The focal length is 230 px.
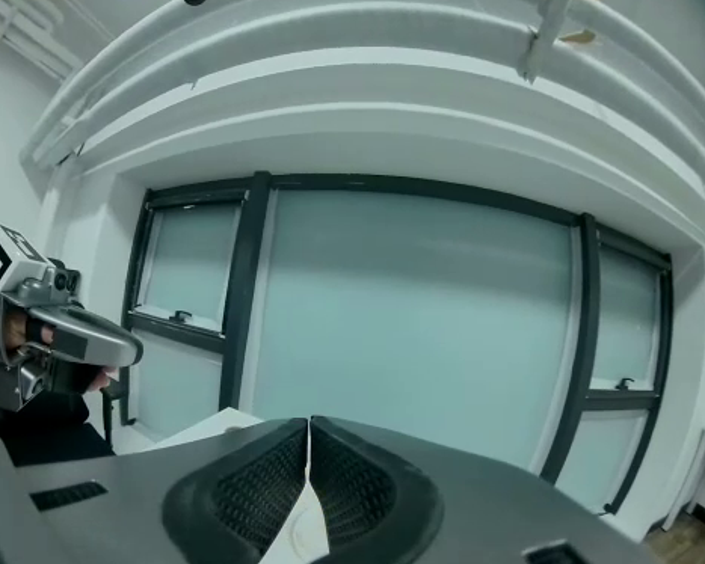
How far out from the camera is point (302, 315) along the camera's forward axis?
106.6 centimetres

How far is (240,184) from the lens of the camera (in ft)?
3.650

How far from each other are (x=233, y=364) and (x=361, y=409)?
66.2 centimetres

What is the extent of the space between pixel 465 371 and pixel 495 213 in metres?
0.770

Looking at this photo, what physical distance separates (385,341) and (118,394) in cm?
110.2

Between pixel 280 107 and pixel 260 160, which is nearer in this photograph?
pixel 280 107

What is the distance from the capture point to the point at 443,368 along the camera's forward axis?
983mm

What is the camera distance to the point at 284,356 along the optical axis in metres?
1.047

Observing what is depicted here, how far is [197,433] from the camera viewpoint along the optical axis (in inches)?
17.32

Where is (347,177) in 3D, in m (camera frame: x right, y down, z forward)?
(-0.012, -0.513, 1.083)

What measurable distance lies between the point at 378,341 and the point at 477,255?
61.7 cm

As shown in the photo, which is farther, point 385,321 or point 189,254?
point 189,254

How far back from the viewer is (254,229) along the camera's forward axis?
1.050m

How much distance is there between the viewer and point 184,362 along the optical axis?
106.6cm

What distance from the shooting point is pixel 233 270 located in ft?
3.356

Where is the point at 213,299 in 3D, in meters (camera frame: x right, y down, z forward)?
(-0.761, 0.086, 1.110)

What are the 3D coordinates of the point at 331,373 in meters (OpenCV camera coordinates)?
(-0.092, 0.430, 1.019)

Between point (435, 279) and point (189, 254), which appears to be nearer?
point (435, 279)

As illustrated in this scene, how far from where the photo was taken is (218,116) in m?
0.870

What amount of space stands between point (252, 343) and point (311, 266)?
1.628 ft

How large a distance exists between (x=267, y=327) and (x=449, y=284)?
89.3cm
